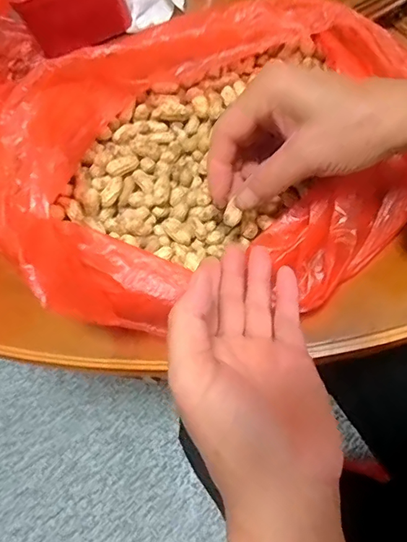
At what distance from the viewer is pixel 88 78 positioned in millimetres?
378

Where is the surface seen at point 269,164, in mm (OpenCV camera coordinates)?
(44, -70, 316)

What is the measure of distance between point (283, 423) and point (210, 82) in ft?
0.997

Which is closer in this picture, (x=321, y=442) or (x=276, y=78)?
(x=321, y=442)

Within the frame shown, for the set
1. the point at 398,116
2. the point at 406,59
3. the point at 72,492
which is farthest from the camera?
the point at 72,492

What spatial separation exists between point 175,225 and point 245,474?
0.215 metres

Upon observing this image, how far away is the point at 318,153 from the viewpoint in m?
0.287

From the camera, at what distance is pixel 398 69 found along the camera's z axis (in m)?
0.386

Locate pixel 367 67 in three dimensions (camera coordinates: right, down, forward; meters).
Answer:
(0.137, -0.169, 0.396)

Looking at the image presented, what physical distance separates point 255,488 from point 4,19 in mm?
479

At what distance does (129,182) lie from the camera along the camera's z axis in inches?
15.46

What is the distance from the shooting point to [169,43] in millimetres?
381

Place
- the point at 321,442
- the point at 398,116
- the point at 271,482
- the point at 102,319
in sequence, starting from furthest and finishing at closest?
1. the point at 102,319
2. the point at 398,116
3. the point at 321,442
4. the point at 271,482

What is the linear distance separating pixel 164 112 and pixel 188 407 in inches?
10.57

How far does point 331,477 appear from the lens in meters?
0.235

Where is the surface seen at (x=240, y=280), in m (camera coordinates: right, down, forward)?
(0.027, 0.007, 0.342)

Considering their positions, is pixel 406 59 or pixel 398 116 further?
pixel 406 59

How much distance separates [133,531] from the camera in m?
1.044

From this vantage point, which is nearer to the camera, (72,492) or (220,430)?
(220,430)

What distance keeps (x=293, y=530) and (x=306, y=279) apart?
19.5cm

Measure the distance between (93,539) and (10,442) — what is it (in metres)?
0.297

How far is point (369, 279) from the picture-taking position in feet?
1.272

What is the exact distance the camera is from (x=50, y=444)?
1146mm
